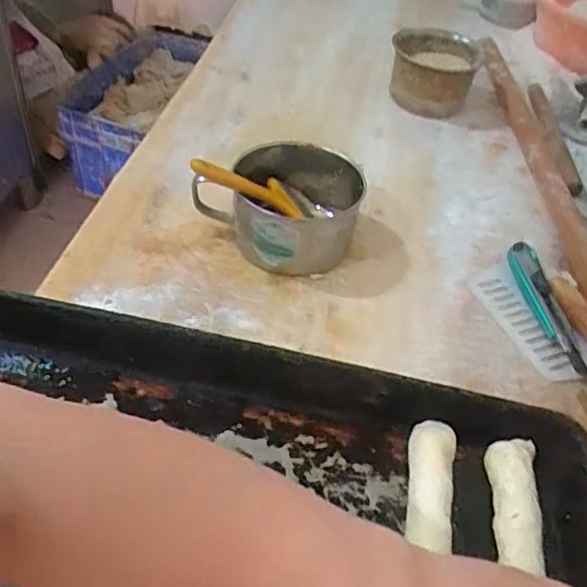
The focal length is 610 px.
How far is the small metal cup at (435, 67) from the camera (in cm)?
92.8
